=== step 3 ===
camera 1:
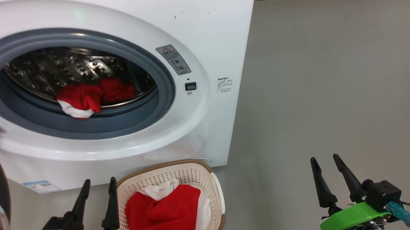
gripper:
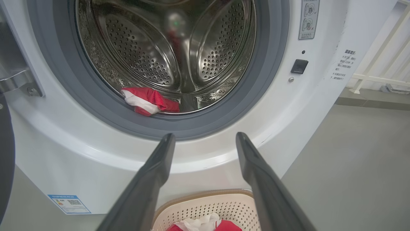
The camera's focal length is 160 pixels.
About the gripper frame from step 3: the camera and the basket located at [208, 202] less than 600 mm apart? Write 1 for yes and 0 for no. 1
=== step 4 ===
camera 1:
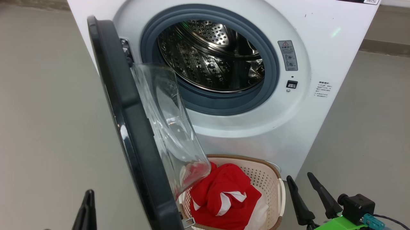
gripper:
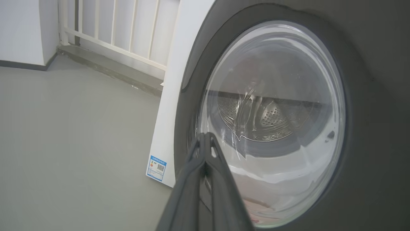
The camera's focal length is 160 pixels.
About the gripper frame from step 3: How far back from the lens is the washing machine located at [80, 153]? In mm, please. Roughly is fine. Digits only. 281
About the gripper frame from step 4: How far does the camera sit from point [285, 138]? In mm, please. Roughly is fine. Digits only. 476
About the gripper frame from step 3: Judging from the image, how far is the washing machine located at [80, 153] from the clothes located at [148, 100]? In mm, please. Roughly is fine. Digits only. 157
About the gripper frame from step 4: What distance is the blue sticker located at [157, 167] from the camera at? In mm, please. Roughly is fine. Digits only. 602
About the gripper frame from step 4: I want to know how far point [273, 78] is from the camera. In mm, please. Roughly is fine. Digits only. 430
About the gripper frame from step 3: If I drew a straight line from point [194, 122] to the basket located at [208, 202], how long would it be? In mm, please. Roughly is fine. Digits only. 227
